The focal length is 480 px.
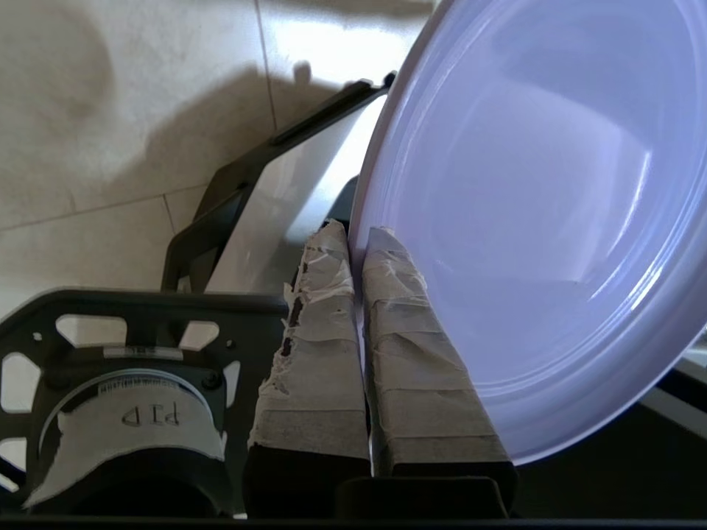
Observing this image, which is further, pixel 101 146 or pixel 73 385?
pixel 101 146

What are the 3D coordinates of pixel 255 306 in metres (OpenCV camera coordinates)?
(-0.057, 0.024, 0.270)

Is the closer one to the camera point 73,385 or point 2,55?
point 73,385

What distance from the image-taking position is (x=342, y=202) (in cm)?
53.6

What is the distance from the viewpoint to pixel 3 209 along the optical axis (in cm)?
60.8

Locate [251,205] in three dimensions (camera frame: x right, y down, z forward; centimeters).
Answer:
(-11.0, -6.5, 50.8)

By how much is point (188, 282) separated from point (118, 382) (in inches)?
13.35

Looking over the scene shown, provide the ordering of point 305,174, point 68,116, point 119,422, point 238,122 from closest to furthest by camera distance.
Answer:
1. point 119,422
2. point 305,174
3. point 68,116
4. point 238,122

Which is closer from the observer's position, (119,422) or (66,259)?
(119,422)

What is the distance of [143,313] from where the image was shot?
0.776ft

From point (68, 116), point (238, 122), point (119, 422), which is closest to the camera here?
point (119, 422)

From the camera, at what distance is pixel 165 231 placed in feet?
2.310

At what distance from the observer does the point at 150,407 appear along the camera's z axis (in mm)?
210

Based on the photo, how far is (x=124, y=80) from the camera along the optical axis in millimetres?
601

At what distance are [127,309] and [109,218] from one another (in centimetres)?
49.7

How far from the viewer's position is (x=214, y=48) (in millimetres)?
626

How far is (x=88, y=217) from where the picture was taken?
0.653 metres

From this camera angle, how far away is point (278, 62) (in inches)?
26.20

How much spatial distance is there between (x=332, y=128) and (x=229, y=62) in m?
0.252

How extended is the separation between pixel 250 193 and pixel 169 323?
286 mm

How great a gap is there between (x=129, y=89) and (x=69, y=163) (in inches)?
5.06

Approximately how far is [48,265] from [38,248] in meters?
0.029

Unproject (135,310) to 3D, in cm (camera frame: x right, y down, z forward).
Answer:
(-11.2, 2.3, 23.7)
